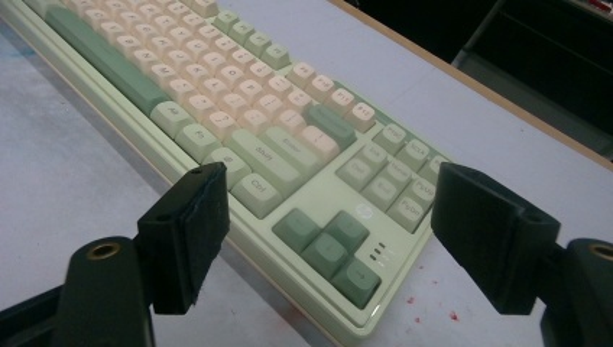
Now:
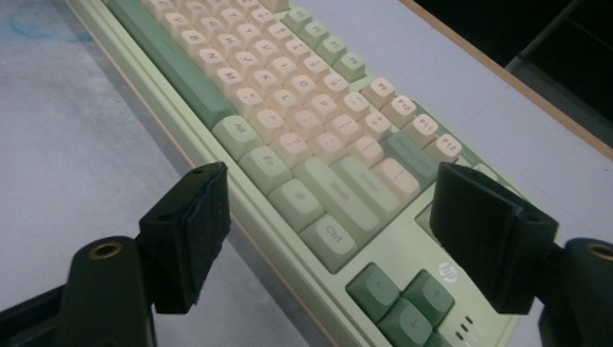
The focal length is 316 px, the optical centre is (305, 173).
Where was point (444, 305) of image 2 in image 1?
[357, 233]
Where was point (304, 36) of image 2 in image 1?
[232, 35]
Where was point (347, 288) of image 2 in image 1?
[273, 229]
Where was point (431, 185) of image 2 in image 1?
[351, 146]
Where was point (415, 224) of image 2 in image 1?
[335, 177]
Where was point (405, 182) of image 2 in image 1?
[324, 143]
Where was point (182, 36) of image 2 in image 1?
[118, 41]
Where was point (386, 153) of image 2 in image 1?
[307, 122]
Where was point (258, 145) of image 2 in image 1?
[189, 123]
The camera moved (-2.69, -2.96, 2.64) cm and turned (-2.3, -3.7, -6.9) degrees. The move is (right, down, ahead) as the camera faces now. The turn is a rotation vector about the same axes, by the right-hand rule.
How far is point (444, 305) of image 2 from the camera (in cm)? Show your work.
Match in image 1: (357, 233)
Lens distortion: small
Corrected for the turn = (357, 233) rotated by (2.3, 3.7, 6.9) degrees = (371, 228)
Disparity in y = 228 − 305 = -77 px
Pixels from centre = 228 − 173 = 55 px
Depth = (focal length × move down − pixels from centre × move ahead) ÷ disparity = (316 × (-2.96) − 55 × 2.64) ÷ (-77) = (-935.36 − 145.2) ÷ (-77) = -1080.56 ÷ (-77) = 14.0 cm
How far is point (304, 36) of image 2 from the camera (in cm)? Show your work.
Match in image 1: (232, 35)
Lens distortion: small
Corrected for the turn = (232, 35) rotated by (2.3, 3.7, 6.9) degrees = (270, 15)
Disparity in x = 270 − 304 = -34 px
Pixels from centre = 270 − 305 = -35 px
Depth = (focal length × move right − pixels from centre × move ahead) ÷ disparity = (316 × (-2.69) − (-35) × 2.64) ÷ (-34) = (-850.04 − (-92.4)) ÷ (-34) = -757.64 ÷ (-34) = 22.3 cm
